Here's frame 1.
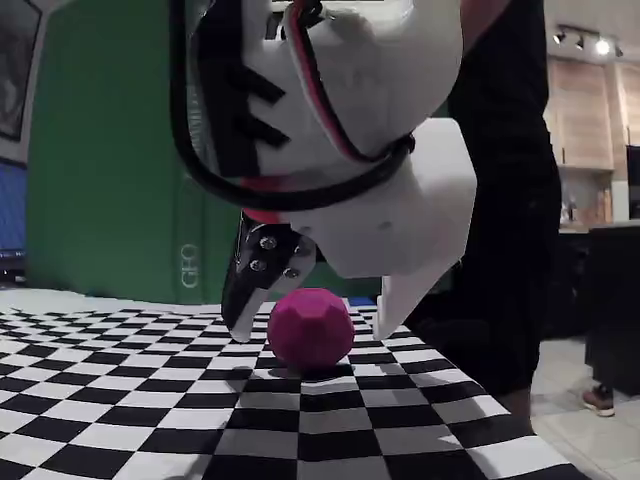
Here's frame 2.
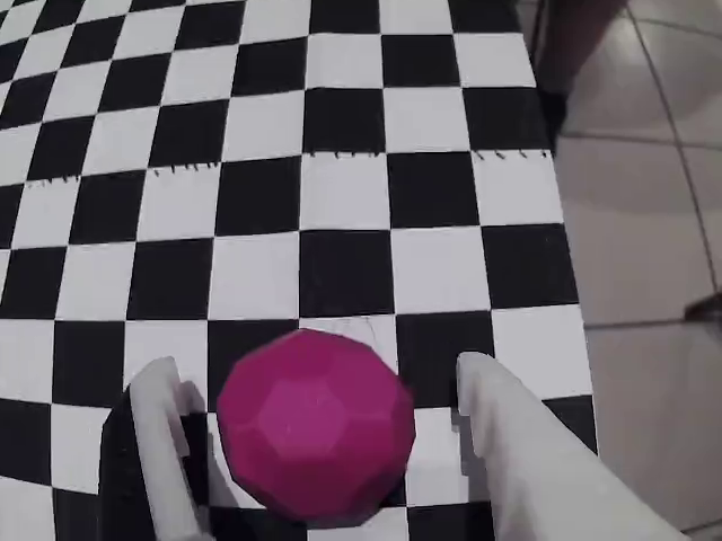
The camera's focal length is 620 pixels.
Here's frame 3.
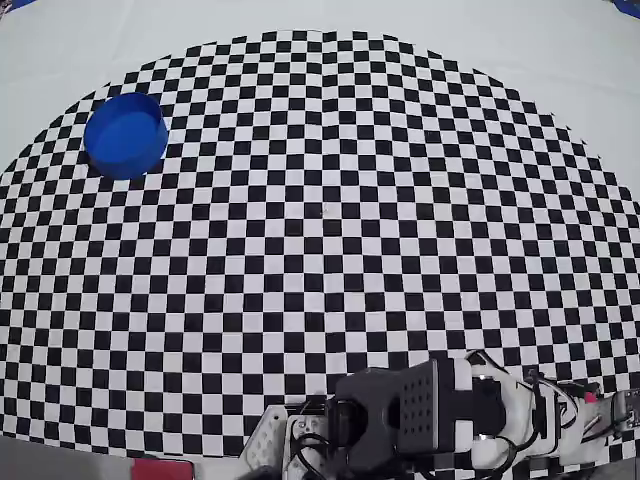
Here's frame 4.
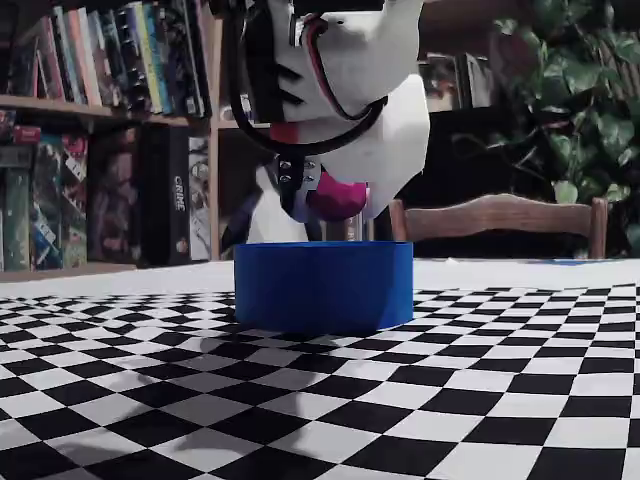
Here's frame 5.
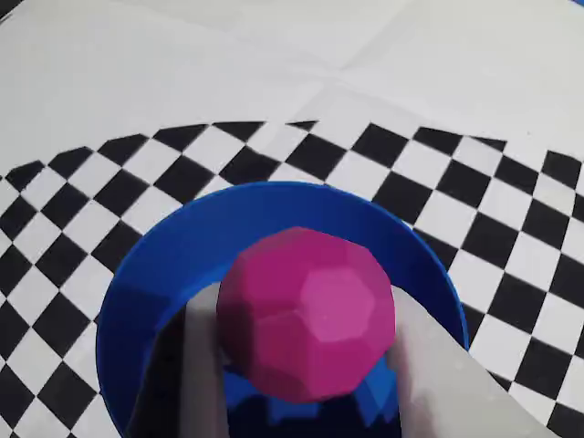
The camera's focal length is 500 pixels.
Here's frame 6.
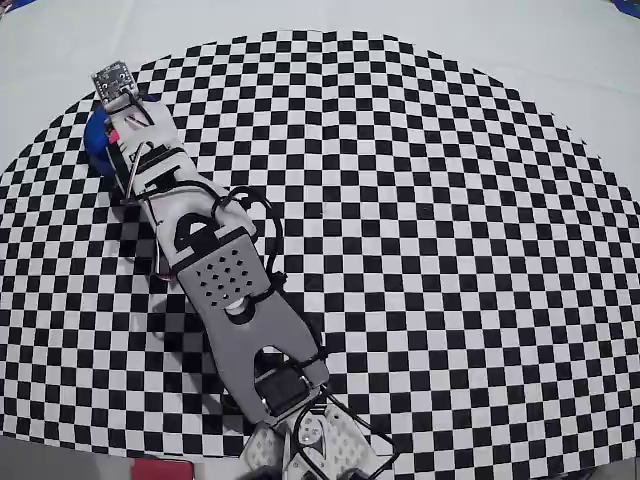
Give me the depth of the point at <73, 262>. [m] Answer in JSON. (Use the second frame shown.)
{"result_m": 0.129}
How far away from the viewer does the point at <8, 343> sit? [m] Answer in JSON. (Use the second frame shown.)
{"result_m": 0.120}
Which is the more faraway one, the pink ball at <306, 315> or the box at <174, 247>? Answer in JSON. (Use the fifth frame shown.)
{"result": "box"}
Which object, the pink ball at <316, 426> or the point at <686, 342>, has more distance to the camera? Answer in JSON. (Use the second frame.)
{"result": "point at <686, 342>"}
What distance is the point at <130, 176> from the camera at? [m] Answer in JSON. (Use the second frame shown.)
{"result_m": 0.139}
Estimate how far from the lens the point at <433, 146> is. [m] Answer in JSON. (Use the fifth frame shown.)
{"result_m": 0.218}
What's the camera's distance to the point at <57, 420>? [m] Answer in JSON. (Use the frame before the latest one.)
{"result_m": 0.140}
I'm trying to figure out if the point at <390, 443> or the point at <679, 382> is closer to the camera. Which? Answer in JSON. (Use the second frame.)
{"result": "point at <390, 443>"}
